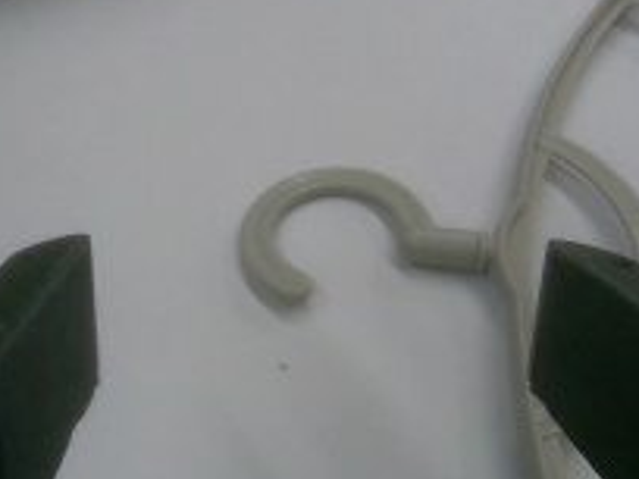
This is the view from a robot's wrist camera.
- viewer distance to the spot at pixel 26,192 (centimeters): 25.3
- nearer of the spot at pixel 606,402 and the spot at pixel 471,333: spot at pixel 606,402
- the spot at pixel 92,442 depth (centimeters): 19.2
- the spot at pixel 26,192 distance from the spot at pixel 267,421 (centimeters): 13.2
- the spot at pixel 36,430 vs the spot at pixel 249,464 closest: spot at pixel 36,430
